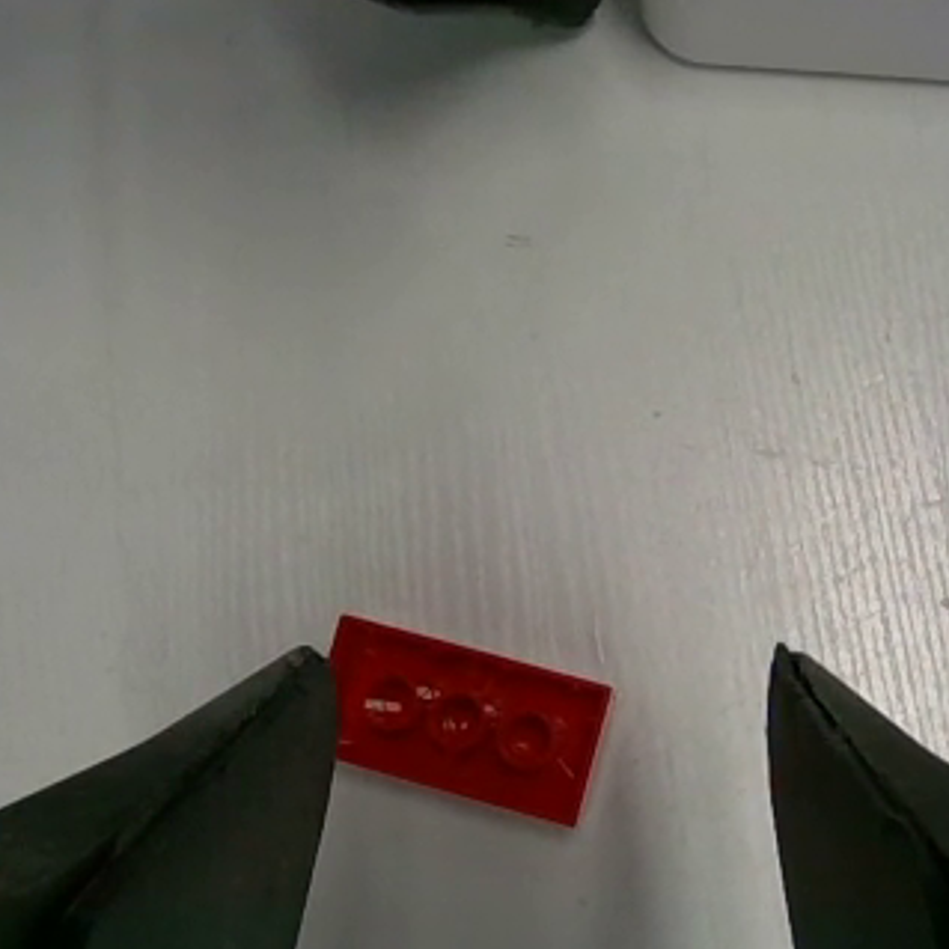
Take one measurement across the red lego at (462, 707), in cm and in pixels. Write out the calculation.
Physical size ≈ 3.1 cm
Opposite edges: (440, 788), (477, 653)
Size in pixels = √((477 - 440)² + (788 - 653)²) = 140 px
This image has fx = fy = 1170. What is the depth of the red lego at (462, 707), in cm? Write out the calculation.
Distance from the camera = focal length · physical size / size in pixels = 1170 · 3.1 / 140 = 25.9 cm
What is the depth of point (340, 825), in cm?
27.8
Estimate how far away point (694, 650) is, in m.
0.28
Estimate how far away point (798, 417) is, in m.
0.28
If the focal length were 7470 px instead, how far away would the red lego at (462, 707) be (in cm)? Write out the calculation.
Distance from the camera = focal length · physical size / size in pixels = 7470 · 3.1 / 140 = 165.4 cm
